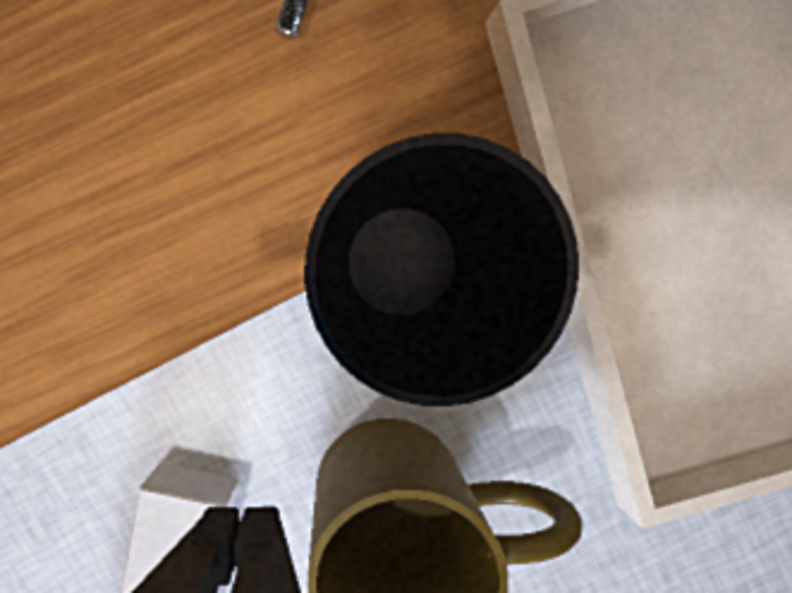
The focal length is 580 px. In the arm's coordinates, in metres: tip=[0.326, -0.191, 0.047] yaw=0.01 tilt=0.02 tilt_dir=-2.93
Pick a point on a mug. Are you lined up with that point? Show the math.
Mug: pixel (415, 553)
Spot straight below the gripper: (286, 396)
Error right in the image ~ 0.058 m
Error up in the image ~ -0.073 m
Image right, in the arm's axes = (cos(yaw), sin(yaw)) = (cos(0.01), sin(0.01)) = (1.000, 0.010)
Image up, in the arm's axes = (-sin(yaw), cos(yaw)) = (-0.010, 1.000)
Move = error right * image right + error up * image up = 0.058 * (1.000, 0.010) + (-0.073) * (-0.010, 1.000) = (0.059, -0.072) m
New position = tip + move = (0.326, -0.191) + (0.059, -0.072) = (0.385, -0.263) m
Length of the move = sqrt(0.059**2 + (-0.072)**2) = 0.093 m
Lined up (within 0.02 m)? 0.093 >= 0.02, so no
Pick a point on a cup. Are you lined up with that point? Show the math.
Cup: pixel (441, 269)
Spot straight below the gripper: (286, 396)
Error right in the image ~ 0.070 m
Error up in the image ~ 0.058 m
Image right, in the arm's axes = (cos(yaw), sin(yaw)) = (cos(0.01), sin(0.01)) = (1.000, 0.010)
Image up, in the arm's axes = (-sin(yaw), cos(yaw)) = (-0.010, 1.000)
Move = error right * image right + error up * image up = 0.070 * (1.000, 0.010) + 0.058 * (-0.010, 1.000) = (0.069, 0.059) m
New position = tip + move = (0.326, -0.191) + (0.069, 0.059) = (0.395, -0.132) m
Length of the move = sqrt(0.069**2 + 0.059**2) = 0.091 m
Lined up (within 0.02 m)? 0.091 >= 0.02, so no
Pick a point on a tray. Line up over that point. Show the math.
Tray: pixel (747, 190)
Spot straight below the gripper: (286, 396)
Error right in the image ~ 0.200 m
Error up in the image ~ 0.089 m
Image right, in the arm's axes = (cos(yaw), sin(yaw)) = (cos(0.01), sin(0.01)) = (1.000, 0.010)
Image up, in the arm's axes = (-sin(yaw), cos(yaw)) = (-0.010, 1.000)
Move = error right * image right + error up * image up = 0.200 * (1.000, 0.010) + 0.089 * (-0.010, 1.000) = (0.199, 0.091) m
New position = tip + move = (0.326, -0.191) + (0.199, 0.091) = (0.525, -0.100) m
Length of the move = sqrt(0.199**2 + 0.091**2) = 0.219 m
Lined up before the move (within 0.02 m)? 0.219 >= 0.02, so no
